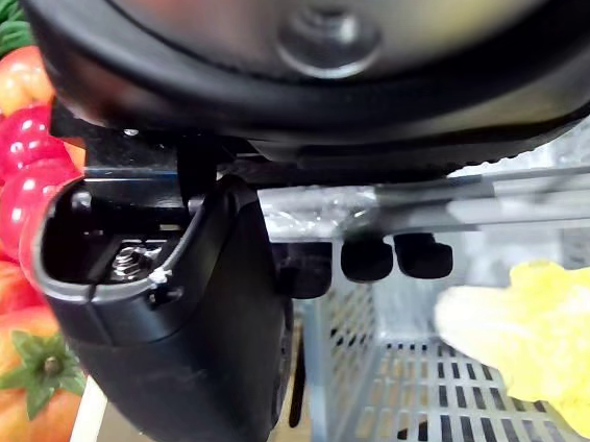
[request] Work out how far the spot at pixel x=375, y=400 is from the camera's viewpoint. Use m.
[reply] It's about 0.251 m away.
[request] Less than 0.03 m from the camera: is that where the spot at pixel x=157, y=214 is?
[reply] no
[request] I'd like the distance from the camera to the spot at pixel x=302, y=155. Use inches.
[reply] 2.5 in from the camera.
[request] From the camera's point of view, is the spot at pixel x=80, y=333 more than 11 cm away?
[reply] no
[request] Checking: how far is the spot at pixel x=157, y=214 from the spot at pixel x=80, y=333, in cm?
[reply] Approximately 2.4 cm.
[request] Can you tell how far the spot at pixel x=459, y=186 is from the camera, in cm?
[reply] I'd say 9.2 cm.
